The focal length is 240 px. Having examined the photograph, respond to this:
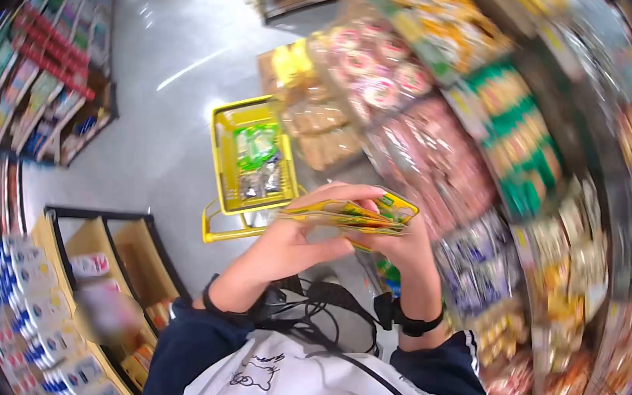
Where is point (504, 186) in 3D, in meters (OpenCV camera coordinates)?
(0.374, -0.023, 0.368)

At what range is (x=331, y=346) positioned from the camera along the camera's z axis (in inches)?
15.90

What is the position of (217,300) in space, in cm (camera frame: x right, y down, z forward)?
(-11.8, 12.2, 25.0)

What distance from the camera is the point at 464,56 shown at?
35.5 centimetres

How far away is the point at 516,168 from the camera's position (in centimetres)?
37.7

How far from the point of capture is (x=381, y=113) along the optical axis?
0.501m

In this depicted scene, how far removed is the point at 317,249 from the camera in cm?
18.0

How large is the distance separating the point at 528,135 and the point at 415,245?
1.320 ft

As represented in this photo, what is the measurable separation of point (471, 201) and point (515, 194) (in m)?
0.113

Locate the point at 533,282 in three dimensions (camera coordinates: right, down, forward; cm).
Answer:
(46.1, 18.2, 32.7)

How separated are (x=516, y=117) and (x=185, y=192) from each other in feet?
5.424

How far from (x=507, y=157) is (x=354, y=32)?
19.27 inches

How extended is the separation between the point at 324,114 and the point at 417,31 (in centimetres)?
43.7

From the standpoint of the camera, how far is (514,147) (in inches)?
14.06

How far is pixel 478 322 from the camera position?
1.779 feet

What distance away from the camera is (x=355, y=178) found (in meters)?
0.789

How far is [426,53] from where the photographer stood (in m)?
0.368
